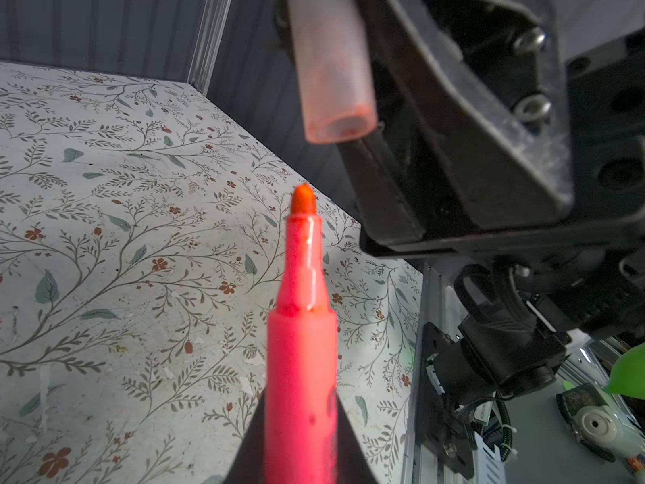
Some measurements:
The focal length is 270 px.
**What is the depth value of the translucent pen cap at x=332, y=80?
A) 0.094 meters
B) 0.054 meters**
B

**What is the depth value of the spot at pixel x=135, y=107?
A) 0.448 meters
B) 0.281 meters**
A

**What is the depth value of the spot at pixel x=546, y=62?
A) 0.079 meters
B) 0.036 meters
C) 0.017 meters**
A

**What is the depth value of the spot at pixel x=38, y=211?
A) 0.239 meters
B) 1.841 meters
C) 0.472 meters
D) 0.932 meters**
A

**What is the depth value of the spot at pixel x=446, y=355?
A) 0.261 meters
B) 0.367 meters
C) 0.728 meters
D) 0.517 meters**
B

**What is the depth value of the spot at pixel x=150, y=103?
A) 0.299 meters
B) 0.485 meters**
B

